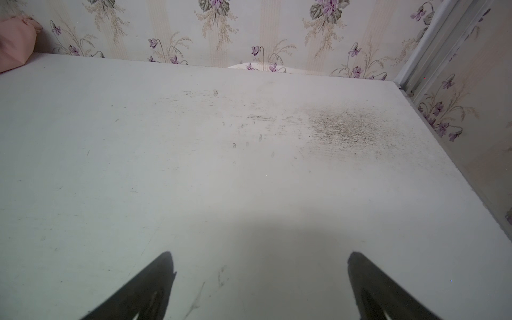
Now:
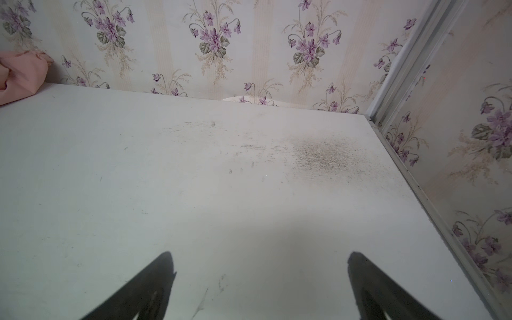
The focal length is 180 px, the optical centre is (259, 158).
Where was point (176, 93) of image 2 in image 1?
[175, 61]
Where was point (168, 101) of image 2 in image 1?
[166, 69]
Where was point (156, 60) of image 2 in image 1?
[151, 22]
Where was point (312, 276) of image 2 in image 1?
[334, 271]
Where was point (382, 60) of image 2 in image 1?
[422, 9]
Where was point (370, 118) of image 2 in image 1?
[401, 86]
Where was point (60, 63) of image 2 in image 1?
[50, 29]
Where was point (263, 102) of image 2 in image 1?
[273, 69]
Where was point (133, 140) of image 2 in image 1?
[126, 111]
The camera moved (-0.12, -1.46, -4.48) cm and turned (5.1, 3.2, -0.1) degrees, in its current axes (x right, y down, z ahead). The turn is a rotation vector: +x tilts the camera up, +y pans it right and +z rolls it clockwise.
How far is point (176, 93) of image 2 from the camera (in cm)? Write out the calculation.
In image 1: (175, 61)
Lens distortion: small, but non-square pixels can throw off triangulation
Estimated depth ≈ 47.1 cm
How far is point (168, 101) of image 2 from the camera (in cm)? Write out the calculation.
In image 1: (166, 69)
Lens distortion: small, but non-square pixels can throw off triangulation
Estimated depth ≈ 42.3 cm
